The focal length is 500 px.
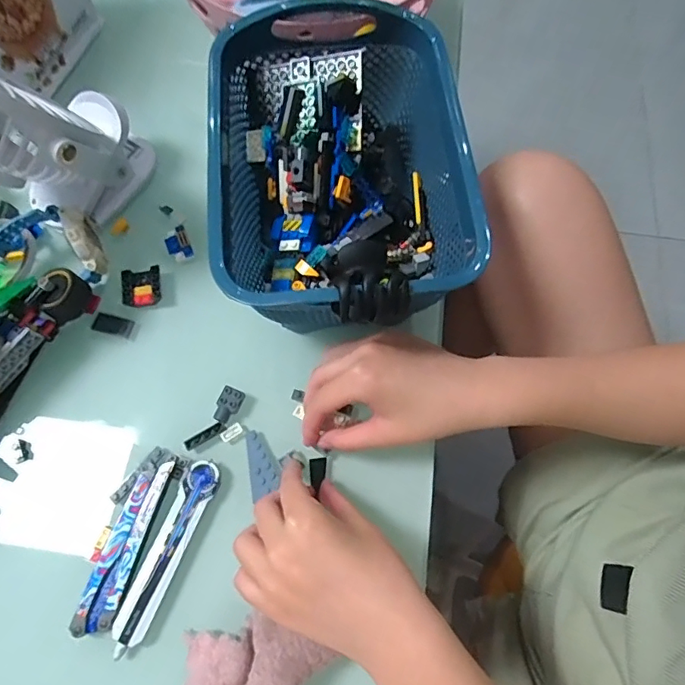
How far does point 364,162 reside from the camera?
0.394 metres

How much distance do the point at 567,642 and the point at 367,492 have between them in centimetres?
18.7

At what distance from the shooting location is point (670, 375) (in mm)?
331

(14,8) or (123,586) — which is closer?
(123,586)

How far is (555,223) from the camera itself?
0.409 m

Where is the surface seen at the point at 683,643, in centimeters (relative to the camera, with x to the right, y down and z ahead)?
(19.1, 16.9, 28.2)

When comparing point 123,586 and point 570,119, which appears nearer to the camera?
point 123,586

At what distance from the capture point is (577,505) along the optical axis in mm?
456

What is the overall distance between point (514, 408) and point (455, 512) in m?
0.477

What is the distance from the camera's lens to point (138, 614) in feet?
1.065

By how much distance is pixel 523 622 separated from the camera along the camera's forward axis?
45.6 cm

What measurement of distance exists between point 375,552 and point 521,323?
23.6 cm

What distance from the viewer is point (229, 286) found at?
0.293 metres

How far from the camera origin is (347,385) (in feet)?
1.022

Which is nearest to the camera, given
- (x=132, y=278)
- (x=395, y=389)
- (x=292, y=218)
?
(x=395, y=389)

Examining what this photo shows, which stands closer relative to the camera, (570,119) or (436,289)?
(436,289)

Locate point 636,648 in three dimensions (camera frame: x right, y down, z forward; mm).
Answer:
(181, 189, 311)

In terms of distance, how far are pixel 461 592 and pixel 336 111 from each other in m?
0.571

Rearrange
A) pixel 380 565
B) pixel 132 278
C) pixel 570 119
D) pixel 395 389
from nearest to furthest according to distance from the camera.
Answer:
pixel 380 565 → pixel 395 389 → pixel 132 278 → pixel 570 119

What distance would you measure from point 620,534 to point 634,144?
1.498m

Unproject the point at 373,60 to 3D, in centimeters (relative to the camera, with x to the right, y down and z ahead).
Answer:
(2.6, -23.3, 40.9)

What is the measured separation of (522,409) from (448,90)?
230 millimetres

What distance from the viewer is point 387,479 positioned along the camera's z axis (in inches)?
14.42
